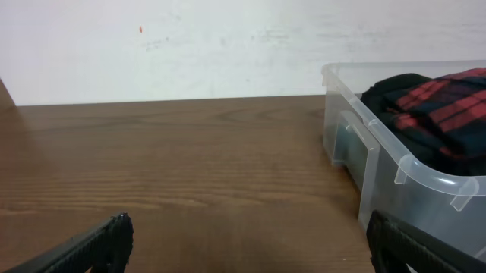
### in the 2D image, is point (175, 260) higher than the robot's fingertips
No.

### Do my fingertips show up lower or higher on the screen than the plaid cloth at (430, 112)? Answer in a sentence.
In the picture, the fingertips appear lower than the plaid cloth at (430, 112).

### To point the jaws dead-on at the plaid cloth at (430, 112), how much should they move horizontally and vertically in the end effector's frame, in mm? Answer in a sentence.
The alignment correction needed for the plaid cloth at (430, 112) in the gripper's own frame is 203mm right and 21mm down.

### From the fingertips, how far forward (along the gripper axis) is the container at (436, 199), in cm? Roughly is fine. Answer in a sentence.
The axial distance from the jaws to the container at (436, 199) is 7cm.

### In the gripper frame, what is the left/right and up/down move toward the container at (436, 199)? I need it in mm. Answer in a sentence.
To line the gripper up with the container at (436, 199) in its own frame, it should move 144mm right and 50mm down.

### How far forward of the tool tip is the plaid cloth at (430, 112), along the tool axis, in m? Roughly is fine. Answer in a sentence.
Depth-wise, along the approach, the plaid cloth at (430, 112) lies in front of the fingers by 0.18m.

